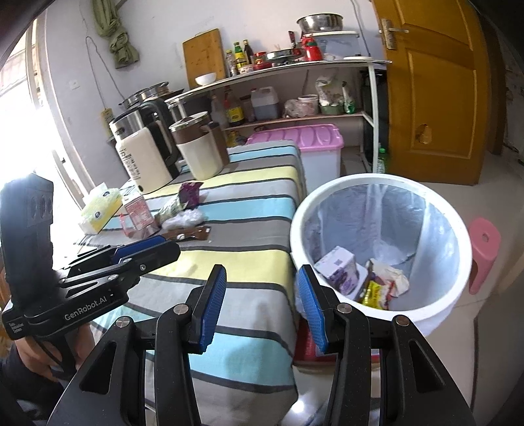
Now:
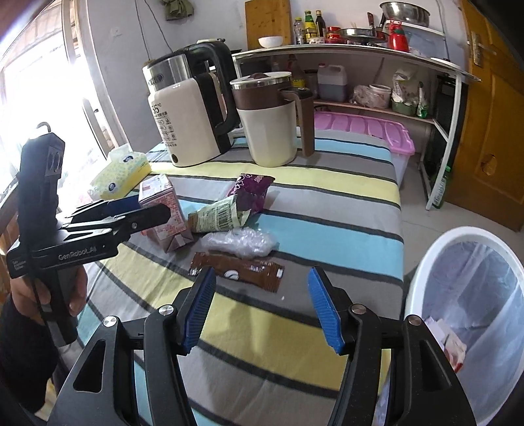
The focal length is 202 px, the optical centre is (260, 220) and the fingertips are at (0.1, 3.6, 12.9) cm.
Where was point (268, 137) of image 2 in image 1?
[199, 159]
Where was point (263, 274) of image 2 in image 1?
[198, 232]
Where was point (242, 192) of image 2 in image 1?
[183, 193]
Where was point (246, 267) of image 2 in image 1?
[189, 232]
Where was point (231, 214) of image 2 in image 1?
[177, 204]
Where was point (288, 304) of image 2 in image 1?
[214, 244]
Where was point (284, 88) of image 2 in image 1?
[203, 124]
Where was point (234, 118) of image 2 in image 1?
[177, 151]
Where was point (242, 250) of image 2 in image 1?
[185, 222]
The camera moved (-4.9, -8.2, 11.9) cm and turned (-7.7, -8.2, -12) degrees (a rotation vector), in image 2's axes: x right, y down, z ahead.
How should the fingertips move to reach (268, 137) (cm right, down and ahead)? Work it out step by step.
Same point in image 1: (199, 159)
Lens distortion: too large to triangulate
Depth: about 26.3 cm
Right of the camera: about 1.1 cm
Down from the camera: about -11.5 cm
From the fingertips = (right, down, depth) - fingertips = (1.1, -11.5, 26.3) - (0.1, 3.6, 12.9) = (1.0, -15.1, 13.4) cm
Between the fingers? no
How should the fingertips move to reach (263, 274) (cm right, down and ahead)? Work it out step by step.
Same point in image 1: (198, 232)
Lens distortion: small
Corrected for the turn = (198, 232) rotated by (7.7, 8.2, 12) degrees = (230, 195)
Parallax in y = 195 - 274 = -79 px
Pixels from centre = 195 - 220 = -25 px
Depth = (focal length * move down - pixels from centre * move ahead) / parallax = (202 * (-8.2) - (-25) * 11.9) / (-79) = (-1656.4 - (-297.5)) / (-79) = -1358.9 / (-79) = 17.2 cm
Right of the camera = (x - centre x) * depth / focal length = (263 - 260) * 17.2 / 202 = 0.3 cm
Down from the camera = (y - centre y) * depth / focal length = (274 - 220) * 17.2 / 202 = 4.6 cm
From the fingertips = (right, down, depth) - fingertips = (0.3, 4.6, 17.2) - (0.1, 3.6, 12.9) = (0.2, 1.0, 4.3) cm
Between the fingers? no
